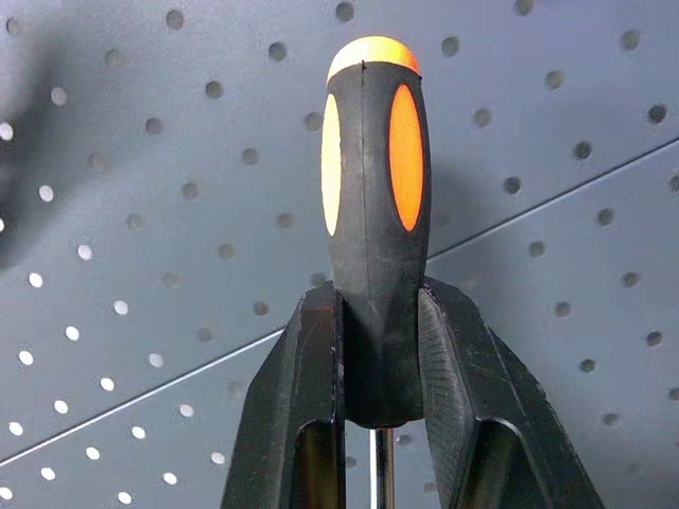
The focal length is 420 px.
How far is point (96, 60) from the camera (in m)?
0.15
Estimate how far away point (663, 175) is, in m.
0.15
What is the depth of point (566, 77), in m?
0.14
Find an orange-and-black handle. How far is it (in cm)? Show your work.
Pixel: (373, 223)
Endpoints: (375, 36), (375, 428)
Span in pixels = 428 − 36 = 392 px
True span ≈ 8.3 cm
Distance from the camera = focal length × true span / span in pixels = 420 × 8.3 / 392 = 8.9 cm
